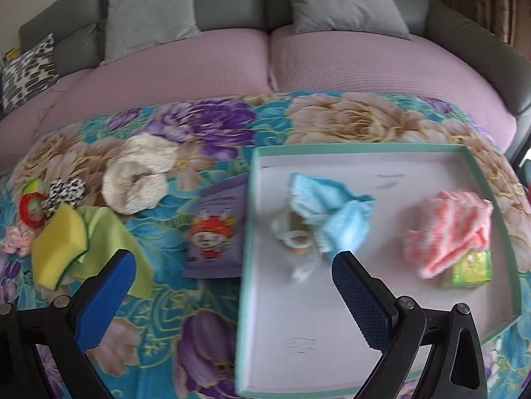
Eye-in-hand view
which direction does the purple wipes packet need to be dragged to reach the white tray at column 301, row 347, right or left?
right
Would you say the green cloth at column 107, row 234 is farther from the viewer than the white tray at column 301, row 347, or closer to the viewer?
farther
Along the horizontal axis of the image, is the green cloth at column 107, row 234 left or right of the purple wipes packet?
left
In image coordinates, must the green cloth at column 107, row 234 move up or down to reach the white tray at column 301, row 347?
down
Would the purple wipes packet be too wide for fingers opened to 30 millimetres? (yes/no)
yes
On the screen, which way vertically is the white tray at column 301, row 347 from the purple wipes packet? Up or down?
down
